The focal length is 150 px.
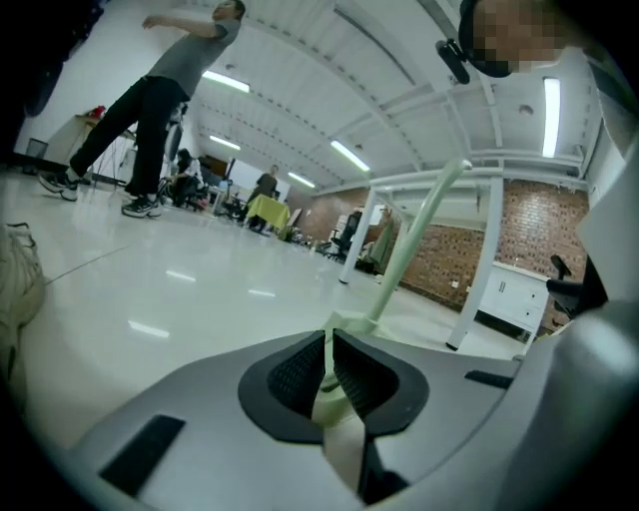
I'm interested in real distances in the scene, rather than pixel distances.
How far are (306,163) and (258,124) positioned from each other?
2.096 meters

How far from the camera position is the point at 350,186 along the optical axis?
4.822 meters

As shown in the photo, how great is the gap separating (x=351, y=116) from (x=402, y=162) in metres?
1.676

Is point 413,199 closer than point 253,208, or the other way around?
point 413,199

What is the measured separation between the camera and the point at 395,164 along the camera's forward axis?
3354mm

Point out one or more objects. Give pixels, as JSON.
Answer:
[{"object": "person", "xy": [150, 100]}]

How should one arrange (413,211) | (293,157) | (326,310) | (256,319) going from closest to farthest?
(256,319)
(326,310)
(413,211)
(293,157)

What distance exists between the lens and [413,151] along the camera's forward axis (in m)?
2.615

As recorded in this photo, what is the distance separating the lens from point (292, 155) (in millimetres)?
4679

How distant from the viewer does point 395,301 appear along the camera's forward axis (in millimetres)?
1005

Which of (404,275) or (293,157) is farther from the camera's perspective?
(293,157)

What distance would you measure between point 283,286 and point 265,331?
291 millimetres

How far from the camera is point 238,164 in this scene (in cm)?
523.5

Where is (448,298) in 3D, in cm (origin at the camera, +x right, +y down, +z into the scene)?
(200.2, 69.0, 201.2)

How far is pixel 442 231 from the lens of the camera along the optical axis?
235.4 cm

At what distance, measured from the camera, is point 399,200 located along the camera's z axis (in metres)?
0.870

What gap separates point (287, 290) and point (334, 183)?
19.685ft

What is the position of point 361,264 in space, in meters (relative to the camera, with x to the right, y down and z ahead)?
(0.781, 0.182, 3.164)
